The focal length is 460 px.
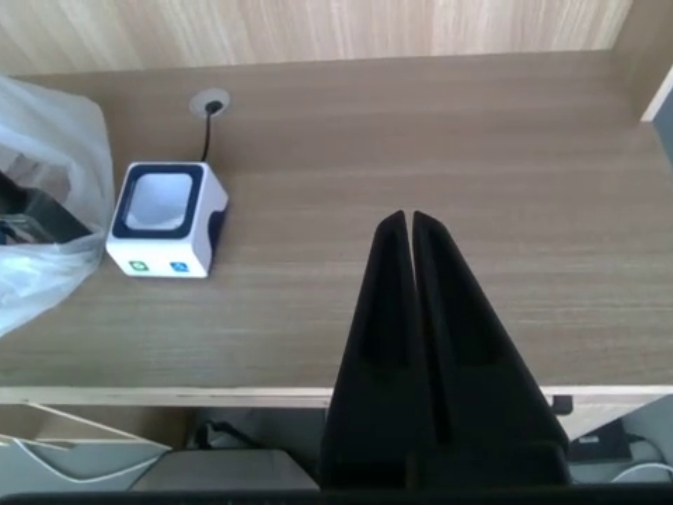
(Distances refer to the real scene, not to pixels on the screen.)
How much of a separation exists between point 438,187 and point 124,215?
1.142 feet

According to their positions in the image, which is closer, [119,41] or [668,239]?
[668,239]

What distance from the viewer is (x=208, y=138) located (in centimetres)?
59.9

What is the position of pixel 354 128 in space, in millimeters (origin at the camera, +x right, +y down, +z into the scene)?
(25, -165, 608)

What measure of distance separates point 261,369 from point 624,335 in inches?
13.98

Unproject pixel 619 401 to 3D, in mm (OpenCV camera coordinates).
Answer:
(338, 179, 523)

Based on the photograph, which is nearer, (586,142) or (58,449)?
(586,142)

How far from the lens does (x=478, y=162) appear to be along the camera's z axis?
55.5 centimetres

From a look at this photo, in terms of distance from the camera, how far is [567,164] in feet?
1.764

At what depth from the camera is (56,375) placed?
18.78 inches

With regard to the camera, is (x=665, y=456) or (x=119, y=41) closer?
(x=119, y=41)

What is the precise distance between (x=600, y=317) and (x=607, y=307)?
0.046 feet

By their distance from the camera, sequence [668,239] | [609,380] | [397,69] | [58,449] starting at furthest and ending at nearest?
[58,449] > [397,69] > [668,239] > [609,380]

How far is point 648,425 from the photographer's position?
41.19 inches

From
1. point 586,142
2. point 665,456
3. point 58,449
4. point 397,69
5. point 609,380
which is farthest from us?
point 58,449

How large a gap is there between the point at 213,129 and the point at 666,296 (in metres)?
0.577

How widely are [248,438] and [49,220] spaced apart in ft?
2.604

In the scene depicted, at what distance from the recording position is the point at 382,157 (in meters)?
0.576

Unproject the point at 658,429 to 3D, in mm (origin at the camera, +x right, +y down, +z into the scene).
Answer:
(772, 426, 1041)

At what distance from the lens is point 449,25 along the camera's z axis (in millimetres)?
621

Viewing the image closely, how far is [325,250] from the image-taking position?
515mm

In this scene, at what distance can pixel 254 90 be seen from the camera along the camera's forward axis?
666mm

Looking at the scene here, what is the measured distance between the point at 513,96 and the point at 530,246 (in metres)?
0.240
